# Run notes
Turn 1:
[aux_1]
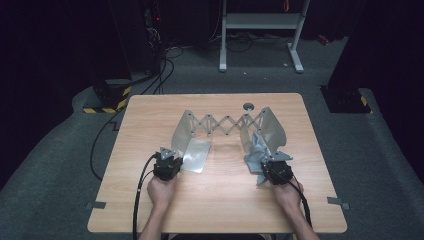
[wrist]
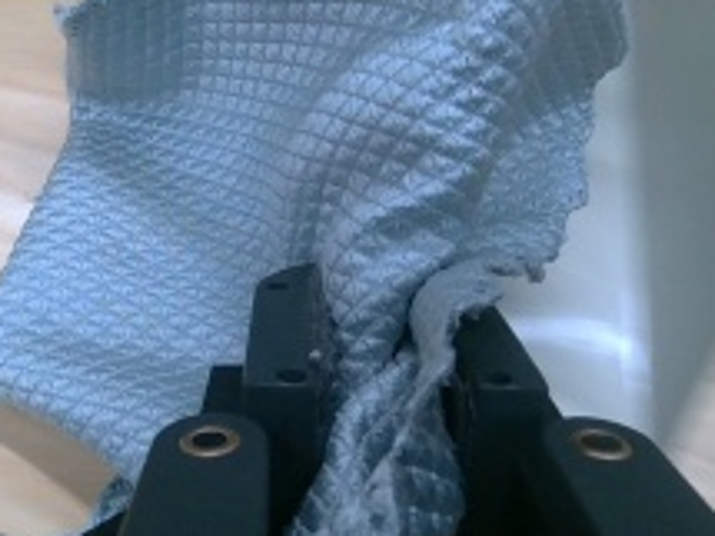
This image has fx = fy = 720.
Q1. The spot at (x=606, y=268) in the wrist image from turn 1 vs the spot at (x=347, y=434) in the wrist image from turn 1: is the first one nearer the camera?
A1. No

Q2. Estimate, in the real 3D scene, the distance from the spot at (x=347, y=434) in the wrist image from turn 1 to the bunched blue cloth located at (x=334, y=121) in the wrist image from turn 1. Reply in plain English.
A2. roughly 4.2 cm

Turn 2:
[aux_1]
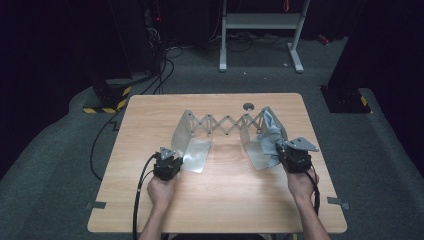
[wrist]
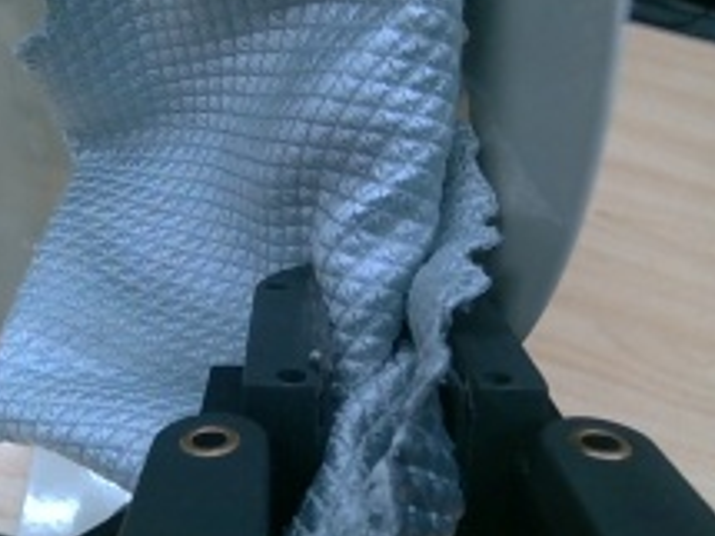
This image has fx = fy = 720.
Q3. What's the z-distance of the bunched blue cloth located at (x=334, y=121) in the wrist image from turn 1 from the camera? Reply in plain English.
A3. About 9.8 cm.

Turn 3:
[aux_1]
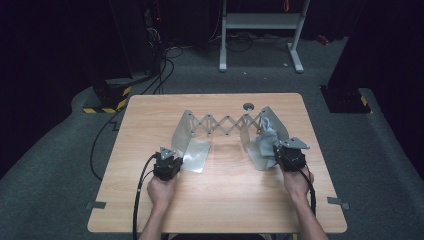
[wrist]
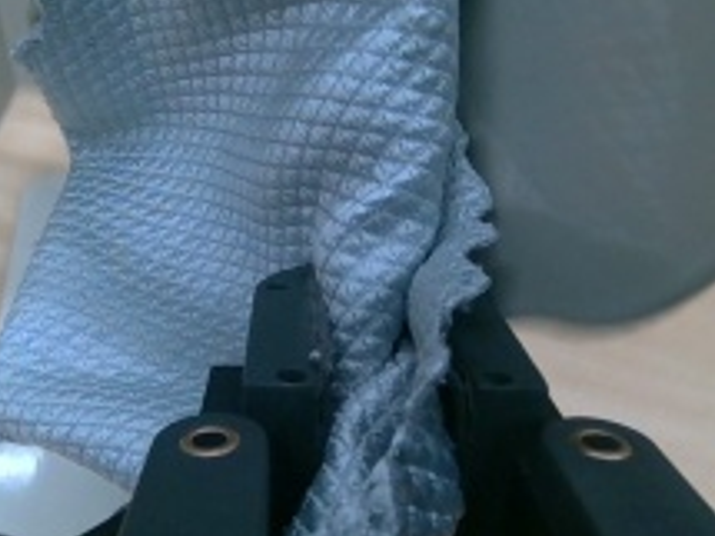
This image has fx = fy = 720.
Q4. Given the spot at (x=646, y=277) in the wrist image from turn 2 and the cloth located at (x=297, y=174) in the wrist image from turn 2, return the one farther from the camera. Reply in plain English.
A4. I think the spot at (x=646, y=277) in the wrist image from turn 2.

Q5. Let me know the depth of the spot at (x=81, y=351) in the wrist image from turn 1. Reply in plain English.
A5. Depth: 9.3 cm.

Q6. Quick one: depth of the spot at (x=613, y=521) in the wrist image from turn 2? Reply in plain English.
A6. It's roughly 6.2 cm from the lens.

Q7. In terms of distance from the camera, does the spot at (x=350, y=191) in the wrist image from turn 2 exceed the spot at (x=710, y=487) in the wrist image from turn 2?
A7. No

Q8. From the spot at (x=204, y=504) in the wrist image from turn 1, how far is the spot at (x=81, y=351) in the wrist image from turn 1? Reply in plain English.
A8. approx 4.0 cm

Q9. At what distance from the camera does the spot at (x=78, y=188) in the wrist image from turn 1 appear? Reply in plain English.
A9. 11.0 cm or so.

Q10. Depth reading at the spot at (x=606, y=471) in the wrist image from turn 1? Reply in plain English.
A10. 6.9 cm, roughly.

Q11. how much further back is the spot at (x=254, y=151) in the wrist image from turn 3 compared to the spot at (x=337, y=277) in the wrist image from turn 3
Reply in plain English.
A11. Estimated 2.0 cm.

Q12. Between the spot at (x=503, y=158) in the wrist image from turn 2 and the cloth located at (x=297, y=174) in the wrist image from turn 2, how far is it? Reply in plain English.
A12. roughly 2.9 cm

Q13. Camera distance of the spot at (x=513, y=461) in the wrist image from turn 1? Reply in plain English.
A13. Maybe 8.0 cm.

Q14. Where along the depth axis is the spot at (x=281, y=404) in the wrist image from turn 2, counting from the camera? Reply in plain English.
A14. I'd say 7.9 cm.

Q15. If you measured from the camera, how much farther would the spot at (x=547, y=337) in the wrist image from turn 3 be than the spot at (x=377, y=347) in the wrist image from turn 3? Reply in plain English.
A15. Looks like 11.9 cm.

